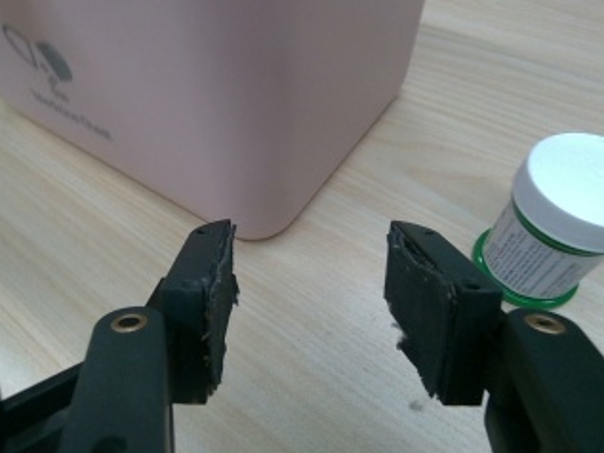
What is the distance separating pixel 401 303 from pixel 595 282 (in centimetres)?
12.1

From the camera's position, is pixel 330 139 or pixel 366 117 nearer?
pixel 330 139

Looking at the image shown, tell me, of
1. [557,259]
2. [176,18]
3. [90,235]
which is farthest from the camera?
[90,235]

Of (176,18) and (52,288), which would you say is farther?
(52,288)

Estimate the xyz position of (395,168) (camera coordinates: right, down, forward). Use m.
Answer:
(0.046, -0.029, 0.210)

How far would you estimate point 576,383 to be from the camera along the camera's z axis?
0.06m

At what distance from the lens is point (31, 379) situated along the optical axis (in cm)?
14.5

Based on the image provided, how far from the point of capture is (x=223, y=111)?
12.3 cm

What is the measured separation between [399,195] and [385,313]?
6.2 centimetres

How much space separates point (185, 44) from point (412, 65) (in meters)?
0.19

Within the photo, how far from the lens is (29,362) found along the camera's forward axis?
148mm

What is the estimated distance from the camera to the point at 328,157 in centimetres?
18.5

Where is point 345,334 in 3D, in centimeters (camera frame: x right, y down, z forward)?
(1.6, 4.1, 15.9)

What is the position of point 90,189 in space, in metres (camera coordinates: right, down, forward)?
(-0.106, -0.019, 0.199)

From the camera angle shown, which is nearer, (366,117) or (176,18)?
(176,18)

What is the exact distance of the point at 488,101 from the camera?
241 mm

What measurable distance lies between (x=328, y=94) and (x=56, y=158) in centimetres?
15.3

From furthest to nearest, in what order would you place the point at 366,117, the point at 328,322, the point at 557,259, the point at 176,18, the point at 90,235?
the point at 366,117, the point at 90,235, the point at 328,322, the point at 557,259, the point at 176,18

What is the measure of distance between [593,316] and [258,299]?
12.8cm

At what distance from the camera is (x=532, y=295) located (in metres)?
0.16

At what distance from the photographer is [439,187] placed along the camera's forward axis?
0.20 m

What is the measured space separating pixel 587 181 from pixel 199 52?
0.12 m

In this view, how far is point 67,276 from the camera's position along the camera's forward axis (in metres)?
0.17
